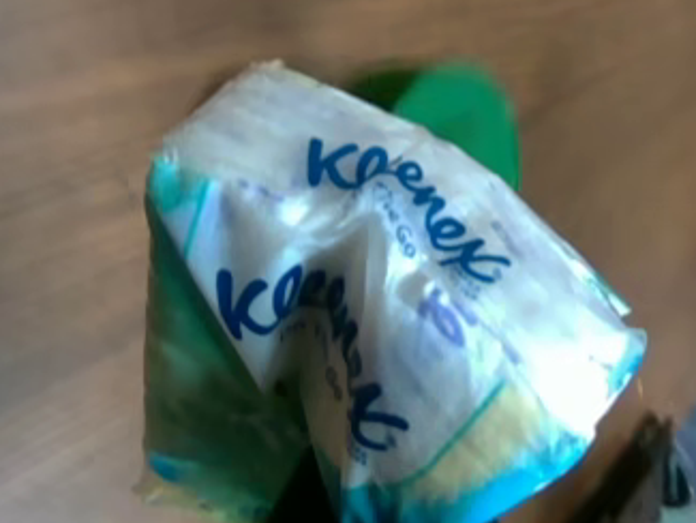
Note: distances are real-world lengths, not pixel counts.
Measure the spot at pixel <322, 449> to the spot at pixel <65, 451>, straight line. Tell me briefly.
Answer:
Somewhere around 163mm.
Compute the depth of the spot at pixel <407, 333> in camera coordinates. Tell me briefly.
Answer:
Maybe 68mm.
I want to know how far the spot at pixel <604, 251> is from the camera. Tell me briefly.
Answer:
Roughly 454mm from the viewpoint.
